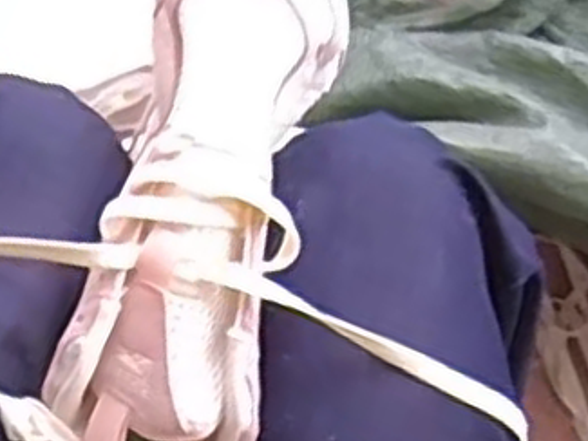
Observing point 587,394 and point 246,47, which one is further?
point 587,394

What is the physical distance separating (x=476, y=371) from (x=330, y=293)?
64 mm

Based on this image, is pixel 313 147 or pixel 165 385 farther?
pixel 313 147

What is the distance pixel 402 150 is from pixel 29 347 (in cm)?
17.3

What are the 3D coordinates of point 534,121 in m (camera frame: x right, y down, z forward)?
(0.136, -0.056, 0.684)

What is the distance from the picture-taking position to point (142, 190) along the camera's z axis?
0.421m

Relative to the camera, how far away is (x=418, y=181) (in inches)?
18.71

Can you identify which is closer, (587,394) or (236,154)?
(236,154)

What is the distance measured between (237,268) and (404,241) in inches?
2.90

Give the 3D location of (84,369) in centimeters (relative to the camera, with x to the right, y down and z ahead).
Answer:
(-7.6, 5.4, 41.6)

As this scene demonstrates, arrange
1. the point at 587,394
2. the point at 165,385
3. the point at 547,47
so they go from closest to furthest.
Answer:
the point at 165,385
the point at 547,47
the point at 587,394

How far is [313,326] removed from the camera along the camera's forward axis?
1.462ft

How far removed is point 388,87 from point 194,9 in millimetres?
290

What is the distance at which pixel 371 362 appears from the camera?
1.440 feet

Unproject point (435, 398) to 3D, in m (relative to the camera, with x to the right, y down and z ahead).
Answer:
(0.052, 0.066, 0.438)

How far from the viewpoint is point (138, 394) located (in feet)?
1.370

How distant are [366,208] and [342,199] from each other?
11 millimetres

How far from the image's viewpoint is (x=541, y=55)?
0.716m

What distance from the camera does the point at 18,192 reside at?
1.434ft

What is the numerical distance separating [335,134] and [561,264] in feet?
1.473

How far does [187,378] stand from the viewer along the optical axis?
1.368 feet

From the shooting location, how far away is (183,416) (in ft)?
1.364

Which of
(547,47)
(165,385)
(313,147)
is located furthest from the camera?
(547,47)
